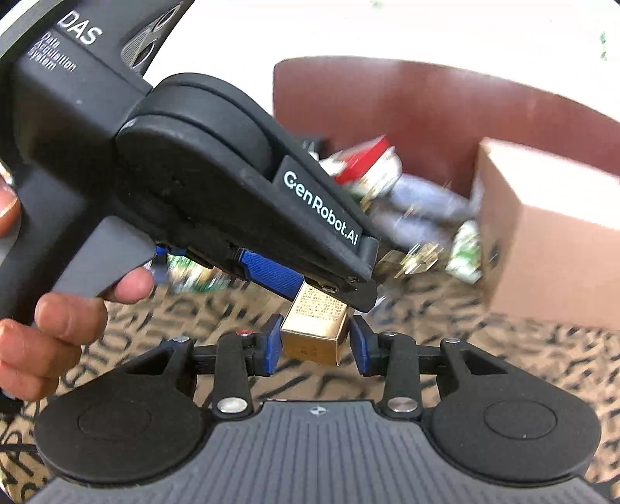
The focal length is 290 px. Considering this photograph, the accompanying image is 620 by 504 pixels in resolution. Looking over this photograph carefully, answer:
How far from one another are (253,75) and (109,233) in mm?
527

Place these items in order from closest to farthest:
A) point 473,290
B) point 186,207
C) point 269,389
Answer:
point 186,207
point 269,389
point 473,290

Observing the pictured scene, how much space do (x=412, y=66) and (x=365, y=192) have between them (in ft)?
0.835

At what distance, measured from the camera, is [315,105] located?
458 mm

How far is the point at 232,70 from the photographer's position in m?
0.480

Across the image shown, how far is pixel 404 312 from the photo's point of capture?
24.2 centimetres

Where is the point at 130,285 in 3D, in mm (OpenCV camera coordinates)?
(-62, 11, 82)

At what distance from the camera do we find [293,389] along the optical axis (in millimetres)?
177

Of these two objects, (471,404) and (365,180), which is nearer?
(471,404)

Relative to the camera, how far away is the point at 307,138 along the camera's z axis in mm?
463

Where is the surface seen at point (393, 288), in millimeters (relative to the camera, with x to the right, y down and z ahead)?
(73, 33, 271)

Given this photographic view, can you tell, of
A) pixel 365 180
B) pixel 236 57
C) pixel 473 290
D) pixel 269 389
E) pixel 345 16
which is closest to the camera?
pixel 269 389

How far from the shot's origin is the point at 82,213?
0.064 m

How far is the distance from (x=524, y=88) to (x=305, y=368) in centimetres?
48.5

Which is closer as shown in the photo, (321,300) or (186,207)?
(186,207)

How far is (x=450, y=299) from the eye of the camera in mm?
256

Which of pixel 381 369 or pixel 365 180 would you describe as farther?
pixel 365 180

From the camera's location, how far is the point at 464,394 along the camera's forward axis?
0.179 feet

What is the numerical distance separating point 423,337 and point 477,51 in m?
0.447

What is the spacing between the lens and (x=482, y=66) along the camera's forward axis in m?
0.341

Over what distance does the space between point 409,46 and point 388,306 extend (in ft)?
1.352

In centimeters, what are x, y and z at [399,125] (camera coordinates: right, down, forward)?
(13.2, -20.7, 42.4)

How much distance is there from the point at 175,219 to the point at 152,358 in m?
0.044
